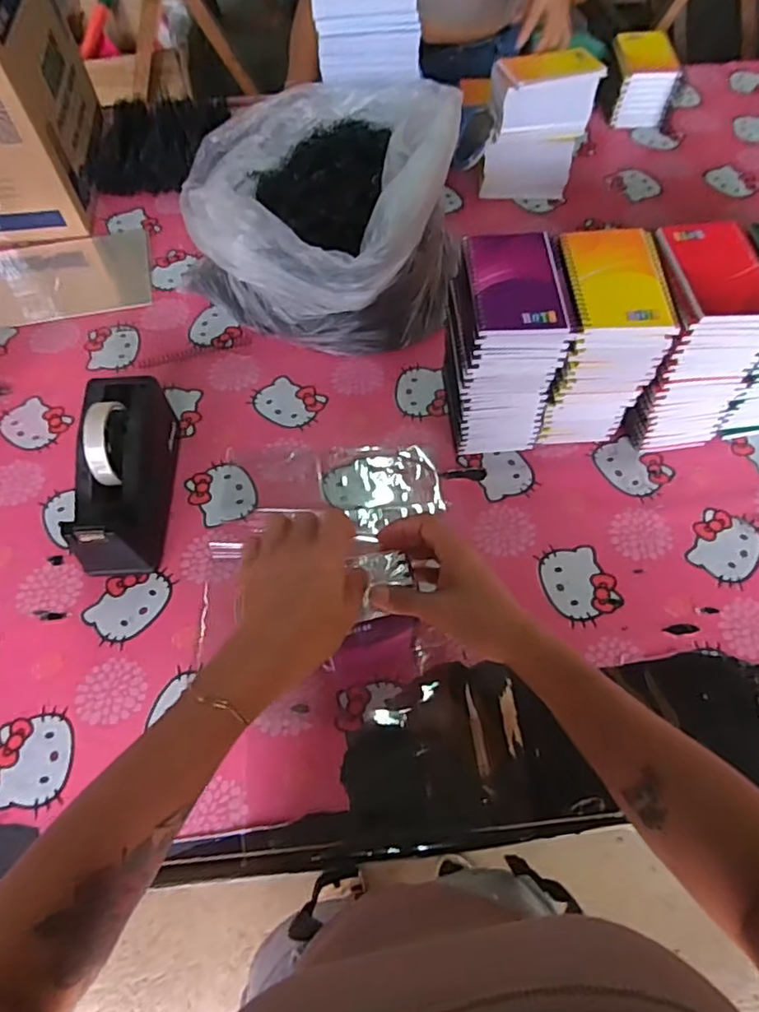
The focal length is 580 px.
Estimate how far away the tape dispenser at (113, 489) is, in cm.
61.8
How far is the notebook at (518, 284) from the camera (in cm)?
54.5
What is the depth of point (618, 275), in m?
0.54
